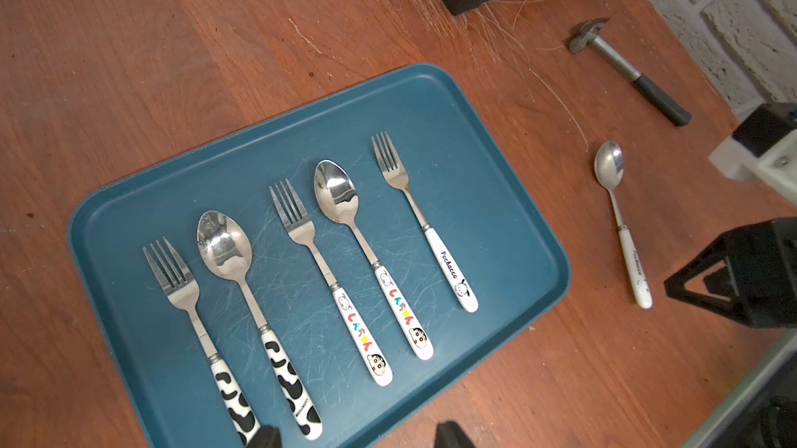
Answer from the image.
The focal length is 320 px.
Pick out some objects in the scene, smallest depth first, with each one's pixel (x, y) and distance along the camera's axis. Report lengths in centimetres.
- silver spoon: [224, 247], 24.8 cm
- silver fork: [173, 274], 25.3 cm
- silver spoon: [336, 195], 27.6 cm
- silver fork: [296, 221], 27.8 cm
- silver fork: [388, 160], 31.0 cm
- silver spoon: [608, 165], 34.9 cm
- hammer: [587, 34], 38.9 cm

